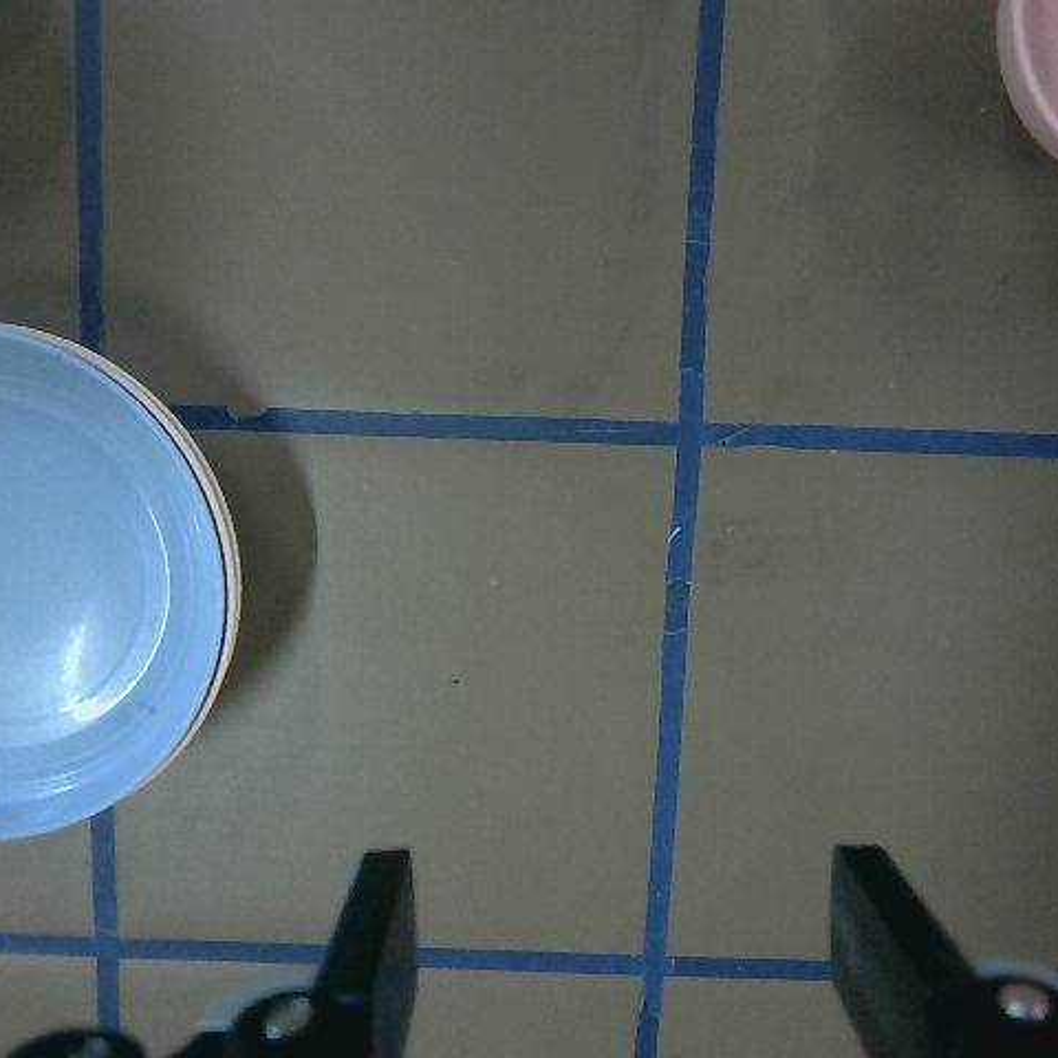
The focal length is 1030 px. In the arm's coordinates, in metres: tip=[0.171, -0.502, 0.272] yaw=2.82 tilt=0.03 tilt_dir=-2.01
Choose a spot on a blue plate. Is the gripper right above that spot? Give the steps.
Blue plate: at (34, 567)
Spot straight below the gripper: (573, 609)
Error right in the image: about -0.224 m
Error up in the image: about 0.023 m
Image right, in the arm's axes = (cos(yaw), sin(yaw)) = (cos(2.82), sin(2.82)) = (-0.949, 0.316)
Image up, in the arm's axes = (-sin(yaw), cos(yaw)) = (-0.316, -0.949)
Move = error right * image right + error up * image up = -0.224 * (-0.949, 0.316) + 0.023 * (-0.316, -0.949) = (0.205, -0.093) m
New position = tip + move = (0.171, -0.502) + (0.205, -0.093) = (0.376, -0.595) m
Length of the move = sqrt(0.205^2 + (-0.093)^2) = 0.225 m
Lined up (within 0.02 m)? 0.225 >= 0.02, so no
